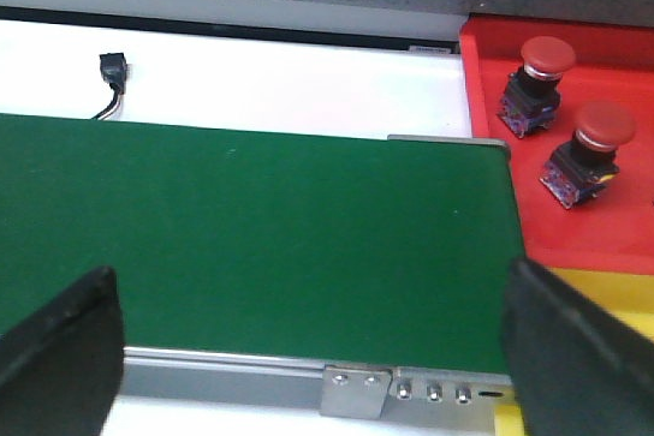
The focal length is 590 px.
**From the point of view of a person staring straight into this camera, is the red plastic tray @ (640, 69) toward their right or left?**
left

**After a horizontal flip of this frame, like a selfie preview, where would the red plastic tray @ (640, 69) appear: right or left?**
left

